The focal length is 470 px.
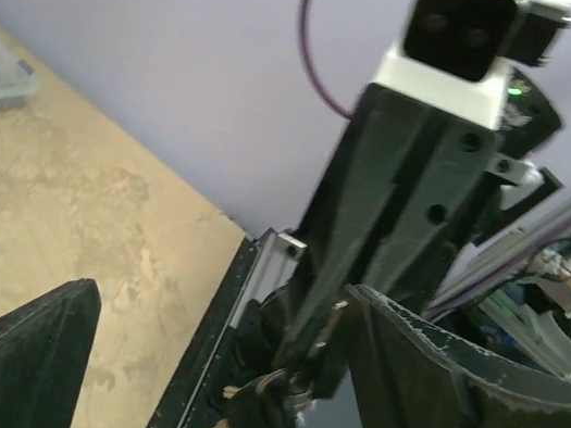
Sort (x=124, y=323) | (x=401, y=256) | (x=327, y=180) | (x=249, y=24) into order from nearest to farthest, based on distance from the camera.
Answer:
(x=401, y=256) < (x=327, y=180) < (x=124, y=323) < (x=249, y=24)

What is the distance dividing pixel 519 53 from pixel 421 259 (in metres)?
0.096

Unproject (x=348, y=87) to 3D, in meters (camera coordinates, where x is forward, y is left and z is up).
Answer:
(0.718, -0.093, 0.191)

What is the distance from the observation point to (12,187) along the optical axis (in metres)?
0.548

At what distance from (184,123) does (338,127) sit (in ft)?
0.872

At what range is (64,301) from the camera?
11.6cm

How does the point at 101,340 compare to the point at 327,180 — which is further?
the point at 101,340

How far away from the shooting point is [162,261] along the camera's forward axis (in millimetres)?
644

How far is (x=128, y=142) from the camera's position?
77.0cm

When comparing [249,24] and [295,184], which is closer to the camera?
[249,24]

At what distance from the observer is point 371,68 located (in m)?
0.699

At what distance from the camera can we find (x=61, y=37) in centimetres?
77.6

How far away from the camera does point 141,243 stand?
63.6 centimetres

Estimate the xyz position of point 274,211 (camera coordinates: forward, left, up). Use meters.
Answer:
(0.846, 0.022, 0.005)

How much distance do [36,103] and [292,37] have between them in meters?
0.399

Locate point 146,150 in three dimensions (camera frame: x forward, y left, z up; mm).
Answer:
(788, 241, 110)

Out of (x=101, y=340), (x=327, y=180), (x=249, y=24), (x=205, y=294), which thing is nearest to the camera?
(x=327, y=180)

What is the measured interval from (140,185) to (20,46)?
12.96 inches

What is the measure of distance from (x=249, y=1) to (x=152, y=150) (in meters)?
0.312

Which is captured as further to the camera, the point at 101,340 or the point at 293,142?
the point at 293,142

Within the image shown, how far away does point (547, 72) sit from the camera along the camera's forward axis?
667mm

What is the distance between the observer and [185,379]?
21.33 inches

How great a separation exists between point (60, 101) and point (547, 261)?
822 mm
